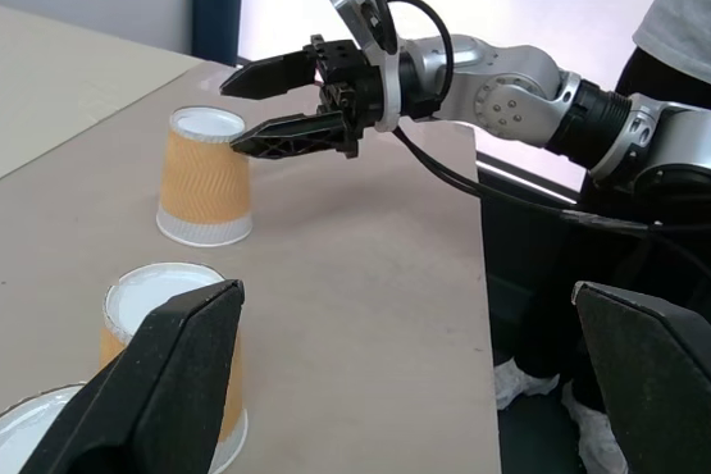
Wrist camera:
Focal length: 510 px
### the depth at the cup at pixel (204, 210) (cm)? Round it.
37

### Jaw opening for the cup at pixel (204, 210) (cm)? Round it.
6

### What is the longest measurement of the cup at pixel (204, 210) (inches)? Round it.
4

